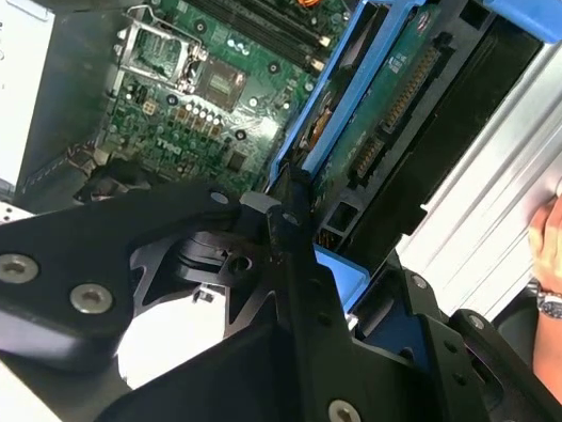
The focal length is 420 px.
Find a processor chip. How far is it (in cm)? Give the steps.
Position in the image: (222, 81)
Opposite edges: (201, 74), (240, 93)
Size in the image = sqrt((240 - 201)**2 + (93 - 74)**2) = 43 px
Physical size ~ 4.0 cm
Depth = focal length * physical size / size in the image = 420 * 4.0 / 43 = 39.1 cm
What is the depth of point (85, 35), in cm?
30.8
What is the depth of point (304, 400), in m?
0.065
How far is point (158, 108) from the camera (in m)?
0.421
